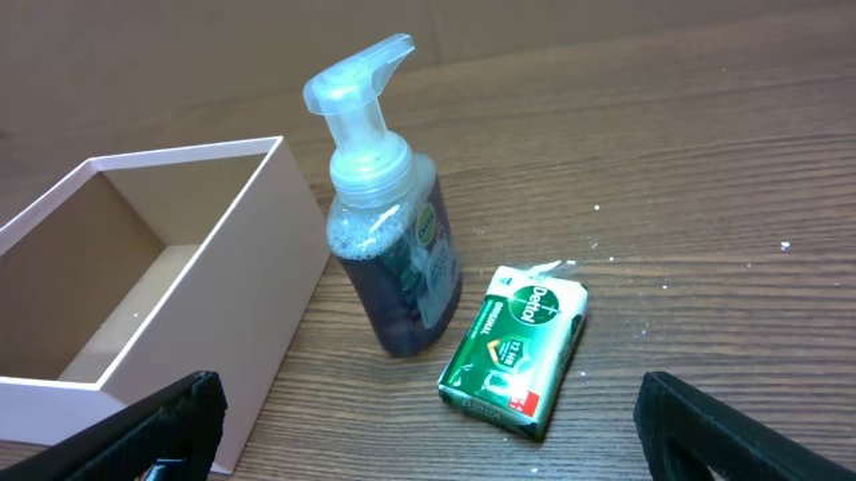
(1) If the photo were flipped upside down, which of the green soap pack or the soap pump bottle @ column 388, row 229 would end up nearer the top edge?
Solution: The green soap pack
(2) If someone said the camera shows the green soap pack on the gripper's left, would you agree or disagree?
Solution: Disagree
